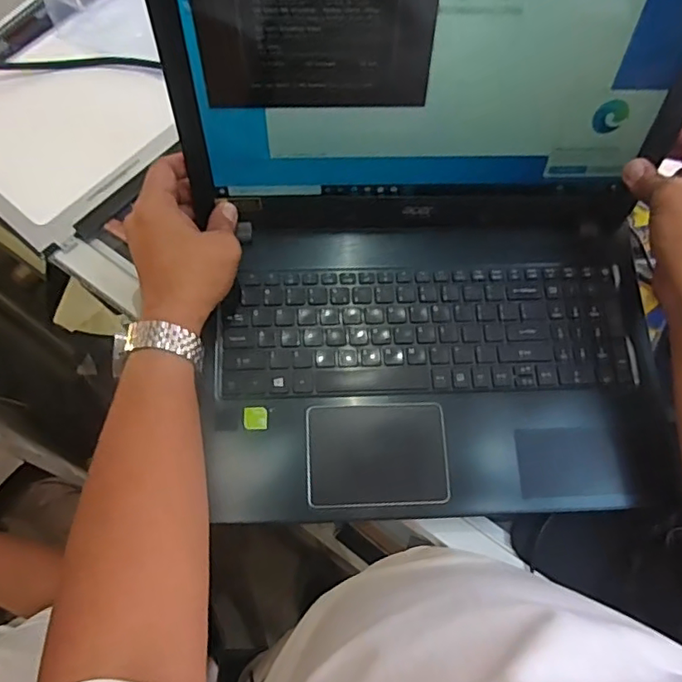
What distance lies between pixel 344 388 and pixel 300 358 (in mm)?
43

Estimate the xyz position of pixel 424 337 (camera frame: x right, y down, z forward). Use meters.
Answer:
(0.070, 0.002, 0.474)

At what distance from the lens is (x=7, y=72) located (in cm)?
60.6

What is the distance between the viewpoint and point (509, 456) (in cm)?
43.7

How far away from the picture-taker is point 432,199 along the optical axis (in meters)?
0.509

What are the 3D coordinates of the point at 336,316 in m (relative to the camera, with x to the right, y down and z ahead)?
(-0.003, -0.015, 0.481)

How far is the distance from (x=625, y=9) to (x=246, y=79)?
0.260 m

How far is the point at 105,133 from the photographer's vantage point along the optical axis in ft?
1.904

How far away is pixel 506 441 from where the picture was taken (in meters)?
0.442

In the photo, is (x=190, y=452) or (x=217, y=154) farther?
(x=217, y=154)

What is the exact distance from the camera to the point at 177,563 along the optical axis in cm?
32.5

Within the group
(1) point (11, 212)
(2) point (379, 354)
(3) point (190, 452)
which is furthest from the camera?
(1) point (11, 212)

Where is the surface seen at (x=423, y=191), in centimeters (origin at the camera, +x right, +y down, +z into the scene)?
(7.1, -12.1, 50.5)

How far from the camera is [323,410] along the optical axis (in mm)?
445

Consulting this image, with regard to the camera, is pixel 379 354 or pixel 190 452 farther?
pixel 379 354

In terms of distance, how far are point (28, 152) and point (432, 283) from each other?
39.5 cm

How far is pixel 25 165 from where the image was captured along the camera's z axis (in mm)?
553

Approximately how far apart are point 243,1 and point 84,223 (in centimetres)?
24.3

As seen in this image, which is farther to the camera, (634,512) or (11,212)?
(11,212)

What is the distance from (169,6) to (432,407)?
324 mm

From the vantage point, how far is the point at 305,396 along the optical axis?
449 mm

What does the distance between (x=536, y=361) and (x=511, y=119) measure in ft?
0.630

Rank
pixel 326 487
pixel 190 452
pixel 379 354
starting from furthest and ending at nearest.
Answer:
pixel 379 354 > pixel 326 487 > pixel 190 452
